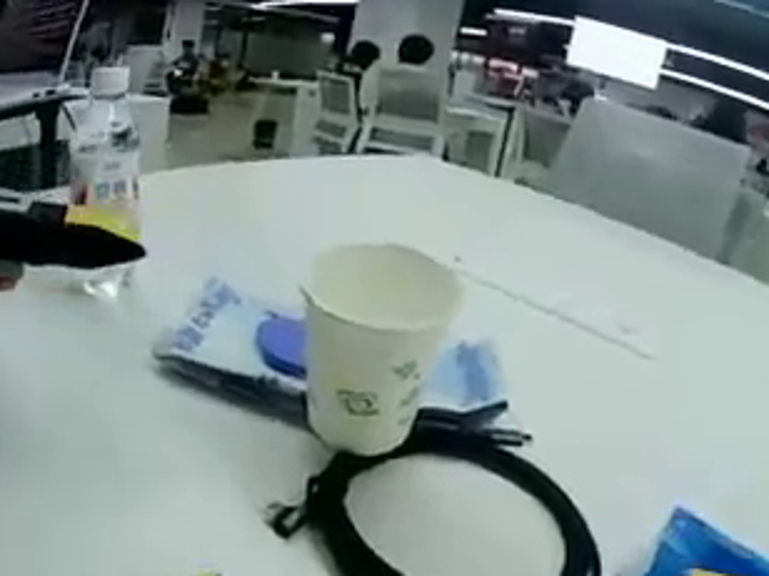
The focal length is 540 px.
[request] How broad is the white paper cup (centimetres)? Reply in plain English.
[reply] About 5.6 cm, judging by the image.
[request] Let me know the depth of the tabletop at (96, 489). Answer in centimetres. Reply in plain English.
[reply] Close to 20.6 cm.
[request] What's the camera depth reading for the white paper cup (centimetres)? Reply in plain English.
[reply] It's 20.7 cm away.
